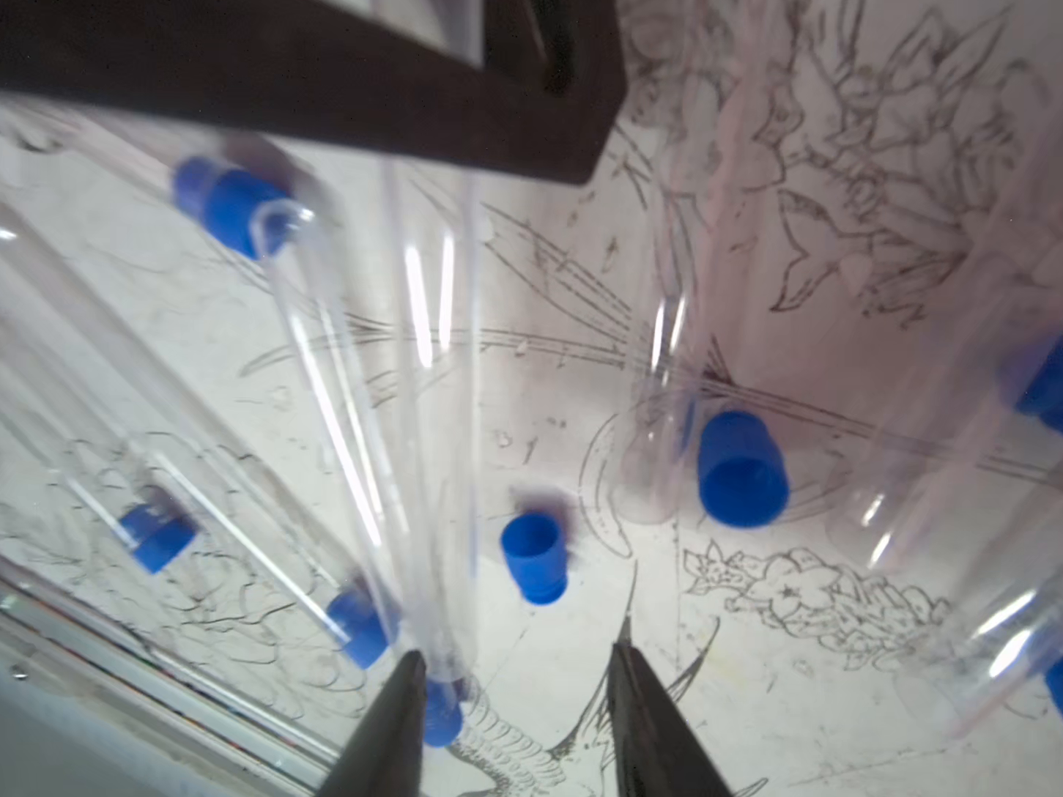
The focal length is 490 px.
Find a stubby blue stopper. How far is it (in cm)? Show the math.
Location: (534, 540)
Edges: (508, 567), (565, 550)
Span in the image = √((565 - 508)² + (567 - 550)²) = 59 px
Actual span ≈ 1.4 cm
Depth = focal length × actual span / span in the image = 490 × 1.4 / 59 = 11.6 cm
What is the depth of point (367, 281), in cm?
11.4
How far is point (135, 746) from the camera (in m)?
0.264
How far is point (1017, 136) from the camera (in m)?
0.074
